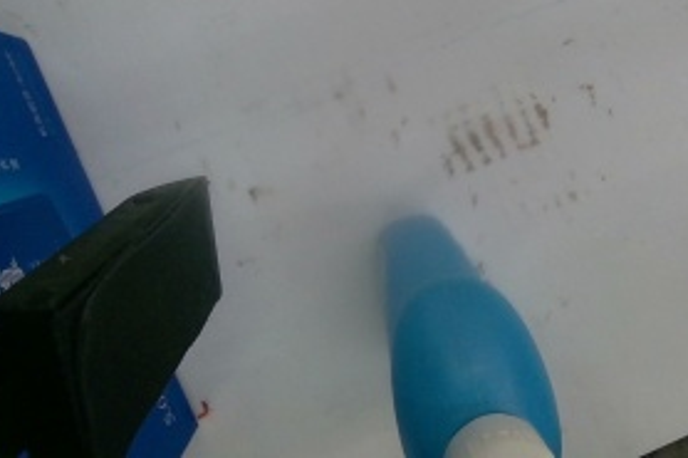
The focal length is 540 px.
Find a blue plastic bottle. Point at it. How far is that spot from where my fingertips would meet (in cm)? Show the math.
Where the fingertips would meet: at (454, 197), depth ≈ 11.4 cm
Blue plastic bottle: at (468, 375), depth ≈ 16.8 cm
Ahead = object depth − fingertip depth = 16.8 − 11.4 = 5.4 cm
Right of the fingertips ≈ 0.9 cm
Down from the fingertips ≈ 6.0 cm
Total distance = √(ahead² + right² + down²) = √(5.4² + 0.9² + 6.0²) = 8.1 cm
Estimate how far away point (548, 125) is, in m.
0.33
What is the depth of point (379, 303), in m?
0.33
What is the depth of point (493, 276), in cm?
33.6
